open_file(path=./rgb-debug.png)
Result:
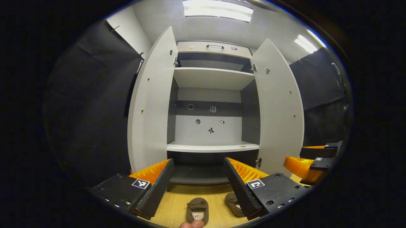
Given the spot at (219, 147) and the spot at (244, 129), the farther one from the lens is the spot at (244, 129).
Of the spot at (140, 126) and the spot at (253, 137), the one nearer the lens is the spot at (140, 126).
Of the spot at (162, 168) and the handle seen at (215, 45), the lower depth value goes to the spot at (162, 168).
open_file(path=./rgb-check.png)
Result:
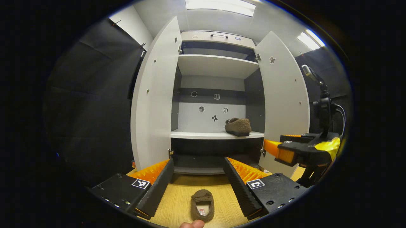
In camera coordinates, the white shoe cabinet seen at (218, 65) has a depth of 52 centimetres.
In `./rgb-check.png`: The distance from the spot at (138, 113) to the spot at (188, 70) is 57 centimetres.
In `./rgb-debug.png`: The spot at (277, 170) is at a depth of 25 centimetres.
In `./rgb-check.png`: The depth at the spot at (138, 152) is 16 centimetres.
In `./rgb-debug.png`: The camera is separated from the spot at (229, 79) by 57 centimetres.
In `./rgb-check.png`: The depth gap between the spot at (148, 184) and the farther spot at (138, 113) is 11 centimetres.
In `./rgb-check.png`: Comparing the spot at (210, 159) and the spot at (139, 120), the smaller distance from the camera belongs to the spot at (139, 120).
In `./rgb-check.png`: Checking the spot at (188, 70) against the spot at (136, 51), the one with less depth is the spot at (188, 70).
